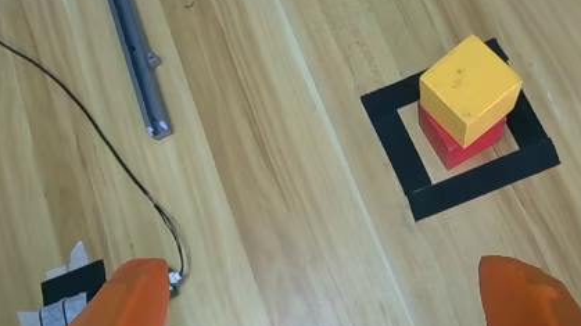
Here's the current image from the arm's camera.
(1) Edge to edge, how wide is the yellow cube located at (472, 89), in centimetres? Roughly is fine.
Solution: Best guess: 5 cm.
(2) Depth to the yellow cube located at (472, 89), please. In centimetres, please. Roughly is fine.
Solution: The depth is 30 cm.
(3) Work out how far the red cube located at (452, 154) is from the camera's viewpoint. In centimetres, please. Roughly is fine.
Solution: The depth is 35 cm.
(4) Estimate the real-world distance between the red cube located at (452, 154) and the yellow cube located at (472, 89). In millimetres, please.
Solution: Close to 57 mm.
